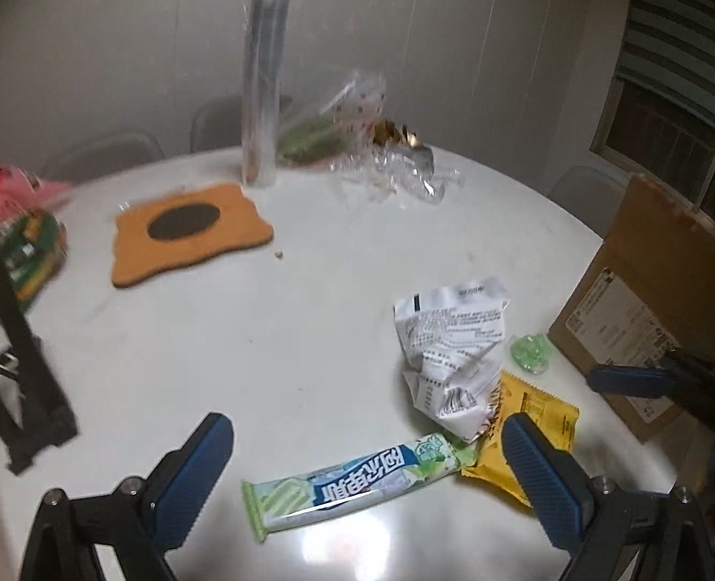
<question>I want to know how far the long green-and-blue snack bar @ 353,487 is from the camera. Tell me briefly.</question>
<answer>The long green-and-blue snack bar @ 353,487 appears at a camera distance of 15.7 cm.</answer>
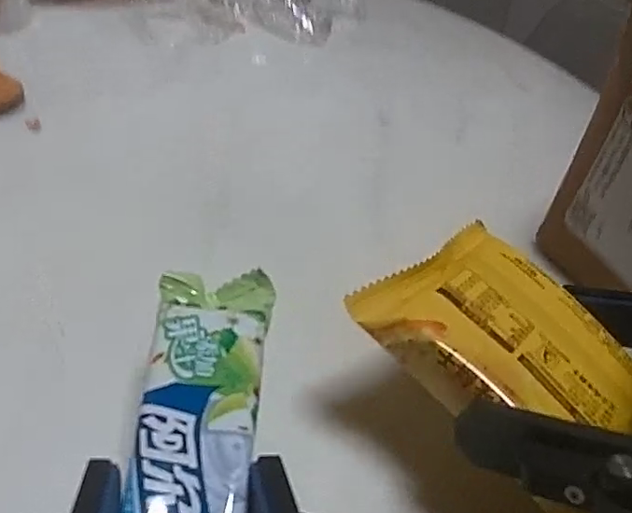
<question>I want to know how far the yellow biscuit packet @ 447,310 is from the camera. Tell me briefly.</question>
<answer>The yellow biscuit packet @ 447,310 appears at a camera distance of 16.5 cm.</answer>
